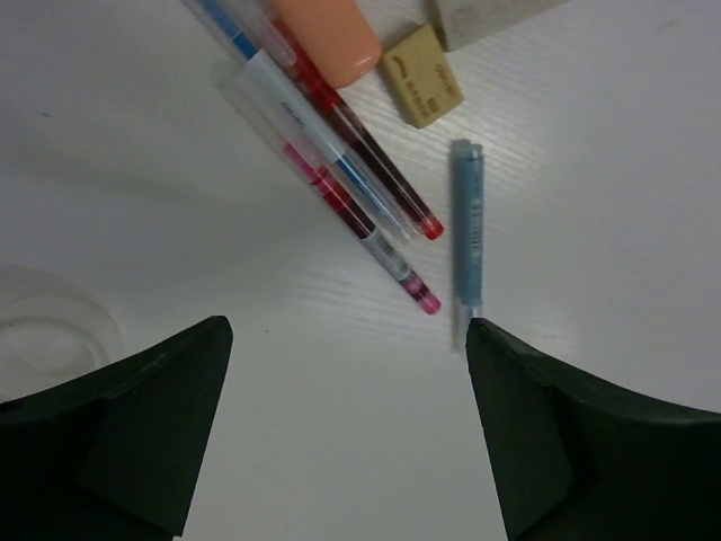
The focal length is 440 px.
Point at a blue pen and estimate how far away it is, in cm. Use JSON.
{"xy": [466, 154], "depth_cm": 19.3}
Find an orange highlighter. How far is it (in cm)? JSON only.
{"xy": [331, 28], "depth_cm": 14.8}
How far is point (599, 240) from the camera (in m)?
0.23
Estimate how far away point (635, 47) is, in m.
0.19
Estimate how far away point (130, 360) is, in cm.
10.3
